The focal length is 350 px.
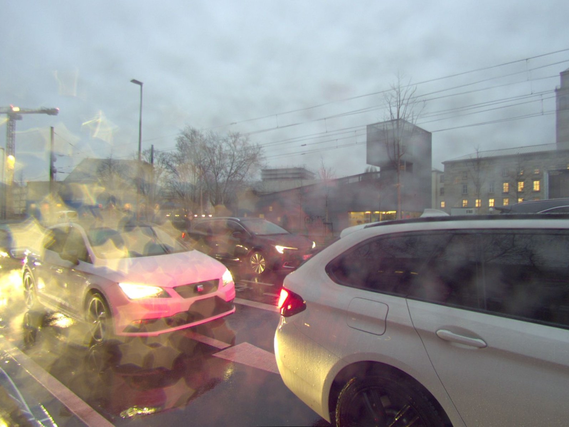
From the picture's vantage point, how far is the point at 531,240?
171 centimetres

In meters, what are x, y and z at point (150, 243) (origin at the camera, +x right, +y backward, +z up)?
(-2.35, -6.33, -0.51)

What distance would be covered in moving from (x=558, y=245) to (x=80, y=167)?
143ft

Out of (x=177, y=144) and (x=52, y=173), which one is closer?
(x=52, y=173)

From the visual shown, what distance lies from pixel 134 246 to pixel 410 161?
42.6 meters

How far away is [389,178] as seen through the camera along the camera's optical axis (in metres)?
42.6

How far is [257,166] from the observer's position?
79.9m

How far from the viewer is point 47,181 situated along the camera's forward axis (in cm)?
3036

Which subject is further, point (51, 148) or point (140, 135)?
point (51, 148)

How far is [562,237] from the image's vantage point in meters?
1.63

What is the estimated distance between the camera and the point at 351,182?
46.5 meters

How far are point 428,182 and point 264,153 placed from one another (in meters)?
39.6

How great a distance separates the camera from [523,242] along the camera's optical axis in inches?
68.1

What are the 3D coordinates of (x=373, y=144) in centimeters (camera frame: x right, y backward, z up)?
(1127, -4451, 845)

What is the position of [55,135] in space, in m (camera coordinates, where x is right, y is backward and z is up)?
(-21.82, -34.71, 7.27)

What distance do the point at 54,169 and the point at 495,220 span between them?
39.8 m

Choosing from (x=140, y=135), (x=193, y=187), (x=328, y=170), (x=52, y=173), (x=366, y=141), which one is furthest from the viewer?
(x=193, y=187)

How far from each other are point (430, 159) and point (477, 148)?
3034cm

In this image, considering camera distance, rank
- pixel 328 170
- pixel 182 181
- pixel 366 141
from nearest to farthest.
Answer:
pixel 328 170
pixel 366 141
pixel 182 181

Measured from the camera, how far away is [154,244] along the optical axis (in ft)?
20.7

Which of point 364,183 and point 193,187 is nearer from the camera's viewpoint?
point 364,183

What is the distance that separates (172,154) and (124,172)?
48.0 feet

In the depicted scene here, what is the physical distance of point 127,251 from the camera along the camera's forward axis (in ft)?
19.7
